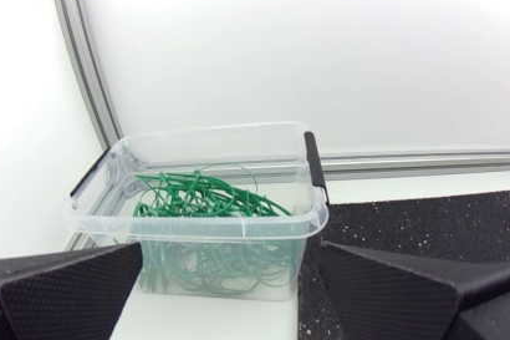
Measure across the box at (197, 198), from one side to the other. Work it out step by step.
Real size ≈ 23.0 cm
Opposite edges: (197, 130), (197, 294)
Size in the image = 294 - 130 = 164 px
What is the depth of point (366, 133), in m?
0.512
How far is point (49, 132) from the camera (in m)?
0.412
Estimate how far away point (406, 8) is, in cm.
35.7
